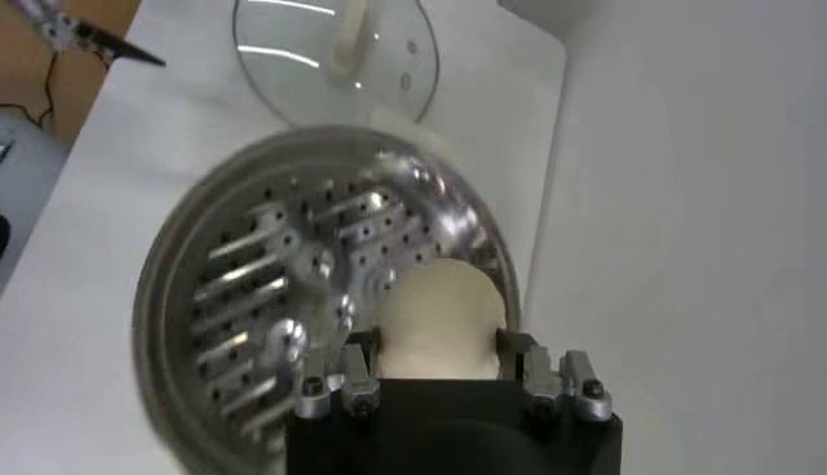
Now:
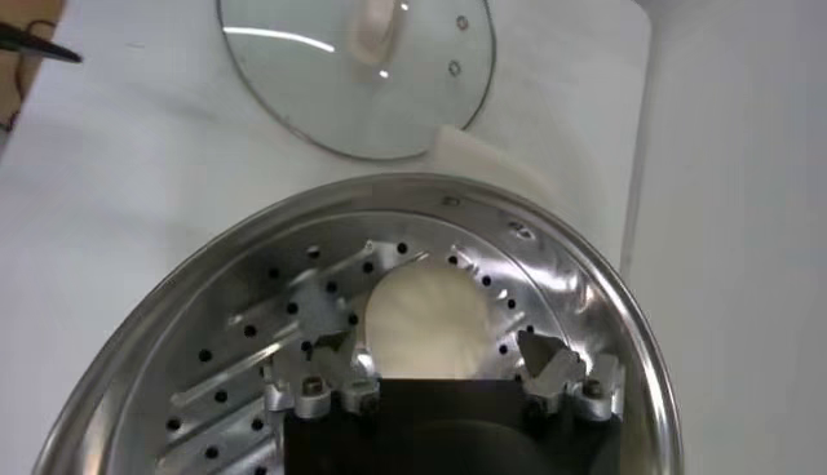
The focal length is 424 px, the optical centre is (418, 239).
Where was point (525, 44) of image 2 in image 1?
[464, 64]
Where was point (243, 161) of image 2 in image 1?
[247, 140]
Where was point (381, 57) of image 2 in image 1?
[352, 70]
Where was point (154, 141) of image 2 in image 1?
[184, 122]
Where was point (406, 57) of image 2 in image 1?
[369, 70]
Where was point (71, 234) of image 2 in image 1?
[124, 184]
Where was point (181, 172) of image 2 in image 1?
[202, 145]
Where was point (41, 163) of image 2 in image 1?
[106, 133]
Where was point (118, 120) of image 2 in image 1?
[159, 106]
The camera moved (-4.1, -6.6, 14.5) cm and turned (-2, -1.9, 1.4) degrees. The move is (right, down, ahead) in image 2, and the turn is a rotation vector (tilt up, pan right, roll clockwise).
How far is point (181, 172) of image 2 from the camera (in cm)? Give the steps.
Match in image 1: (202, 145)
Lens distortion: small
Without the rotation = (202, 145) rotated by (2, 1.9, -1.4) degrees = (215, 136)
Disparity in y = 136 - 172 = -36 px
Pixels from centre = 136 - 239 = -103 px
Depth = (focal length × move down - pixels from centre × move ahead) / disparity = (424 × (-6.6) - (-103) × 14.5) / (-36) = (-2798.4 - (-1493.5)) / (-36) = -1304.9 / (-36) = 36.2 cm
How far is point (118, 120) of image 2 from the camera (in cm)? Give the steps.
Match in image 1: (159, 106)
Lens distortion: small
Without the rotation = (159, 106) rotated by (2, 1.9, -1.4) degrees = (172, 99)
Disparity in x = 172 - 118 = 54 px
Pixels from centre = 172 - 418 = -246 px
Depth = (focal length × move right - pixels from centre × move ahead) / disparity = (424 × (-4.1) - (-246) × 14.5) / 54 = (-1738.4 - (-3567)) / 54 = 1828.6 / 54 = 33.9 cm
